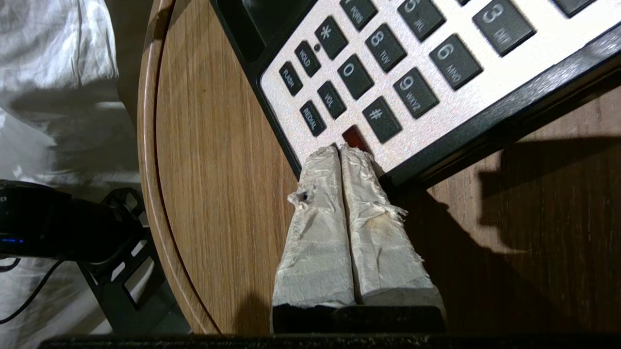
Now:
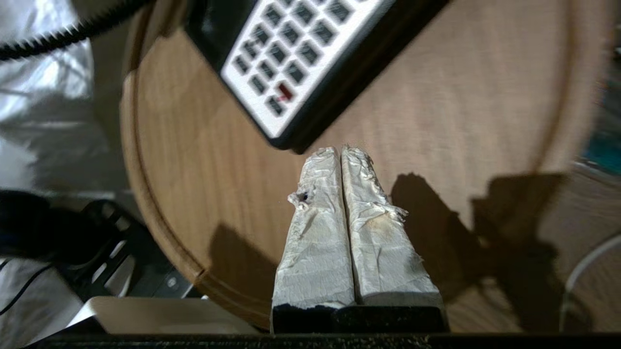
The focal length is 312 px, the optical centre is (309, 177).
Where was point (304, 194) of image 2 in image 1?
on the gripper
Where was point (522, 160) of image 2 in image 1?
out of view
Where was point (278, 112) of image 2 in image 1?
hidden
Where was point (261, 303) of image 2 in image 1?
out of view
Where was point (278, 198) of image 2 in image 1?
hidden
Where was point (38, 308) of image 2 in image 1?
[64, 288]
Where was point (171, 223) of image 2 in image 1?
[187, 266]
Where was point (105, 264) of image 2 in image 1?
[123, 264]
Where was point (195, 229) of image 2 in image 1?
[216, 283]
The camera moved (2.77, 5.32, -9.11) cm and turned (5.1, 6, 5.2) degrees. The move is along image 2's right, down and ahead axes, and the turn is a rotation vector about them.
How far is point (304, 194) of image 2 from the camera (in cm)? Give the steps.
Match in image 1: it moves with the camera, so can't triangulate
Estimated depth ≈ 10.0 cm
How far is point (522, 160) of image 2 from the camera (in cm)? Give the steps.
Match in image 1: out of view, so can't triangulate
Estimated depth ≈ 18.1 cm
